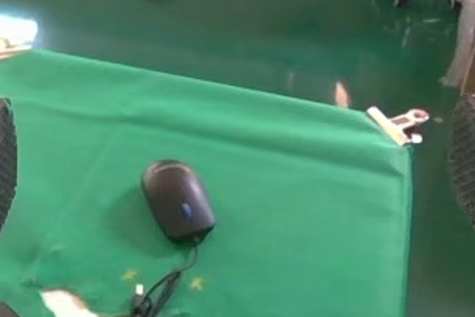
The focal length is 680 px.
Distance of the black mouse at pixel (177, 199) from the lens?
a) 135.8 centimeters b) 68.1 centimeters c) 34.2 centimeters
b

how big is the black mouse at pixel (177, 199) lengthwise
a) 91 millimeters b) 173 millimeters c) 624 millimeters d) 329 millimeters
a

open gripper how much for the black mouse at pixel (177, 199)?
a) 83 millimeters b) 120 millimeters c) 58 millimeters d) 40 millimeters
c

